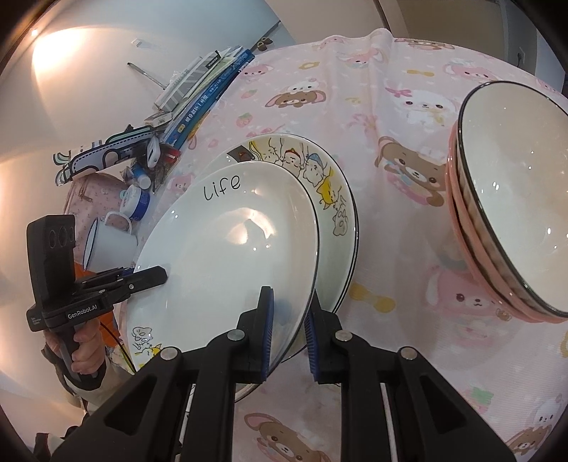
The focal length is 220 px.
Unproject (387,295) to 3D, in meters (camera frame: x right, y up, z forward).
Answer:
(0.069, -0.038, 0.128)

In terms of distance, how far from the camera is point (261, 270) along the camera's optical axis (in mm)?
156

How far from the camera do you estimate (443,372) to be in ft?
0.304

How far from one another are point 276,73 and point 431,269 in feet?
1.226

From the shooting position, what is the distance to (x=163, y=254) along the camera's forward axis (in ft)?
0.695

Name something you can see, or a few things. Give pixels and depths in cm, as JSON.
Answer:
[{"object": "white mug", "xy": [110, 245], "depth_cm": 29.7}, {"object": "cartoon plate", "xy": [330, 199], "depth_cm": 14.7}]

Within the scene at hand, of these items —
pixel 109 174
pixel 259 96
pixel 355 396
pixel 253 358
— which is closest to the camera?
pixel 355 396

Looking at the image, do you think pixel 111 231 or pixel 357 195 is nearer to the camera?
pixel 357 195

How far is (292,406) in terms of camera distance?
0.138 meters

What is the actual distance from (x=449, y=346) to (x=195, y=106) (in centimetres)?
51.1

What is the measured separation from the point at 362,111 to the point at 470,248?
7.10 inches

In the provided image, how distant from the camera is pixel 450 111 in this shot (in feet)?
0.455

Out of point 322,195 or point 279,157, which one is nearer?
point 322,195

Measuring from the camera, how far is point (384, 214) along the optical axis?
0.472 feet

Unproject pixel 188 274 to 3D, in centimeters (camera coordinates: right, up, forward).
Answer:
(-9.2, -3.6, 19.7)

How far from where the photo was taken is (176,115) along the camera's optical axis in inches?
14.23

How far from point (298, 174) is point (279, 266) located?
3.09 inches

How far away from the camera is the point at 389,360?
66mm
